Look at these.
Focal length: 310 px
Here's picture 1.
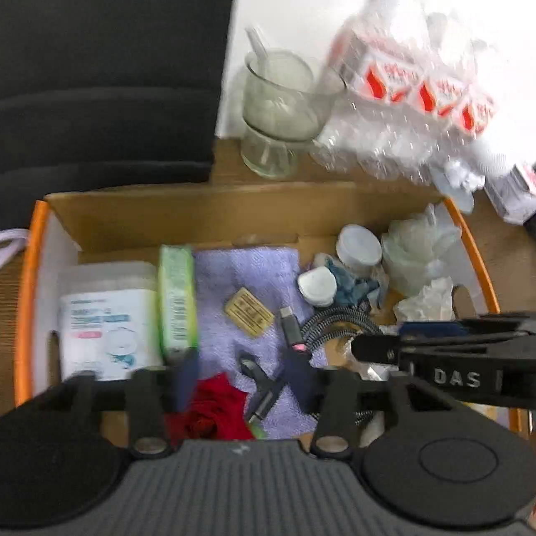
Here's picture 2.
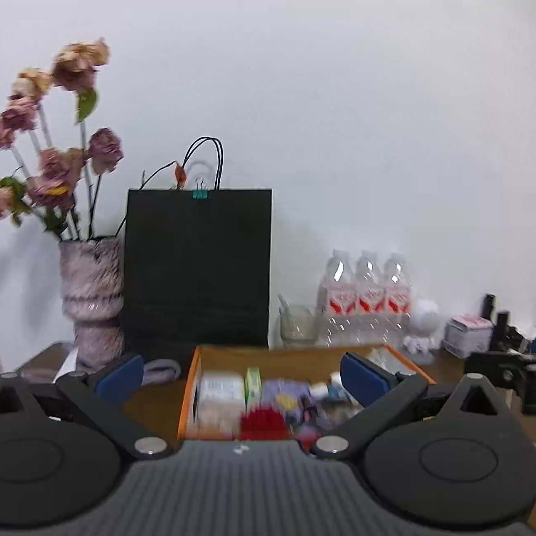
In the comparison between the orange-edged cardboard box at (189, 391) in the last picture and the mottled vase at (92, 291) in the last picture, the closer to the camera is the orange-edged cardboard box.
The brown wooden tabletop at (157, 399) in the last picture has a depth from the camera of 44 cm.
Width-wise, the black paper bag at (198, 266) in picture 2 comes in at 25 cm.
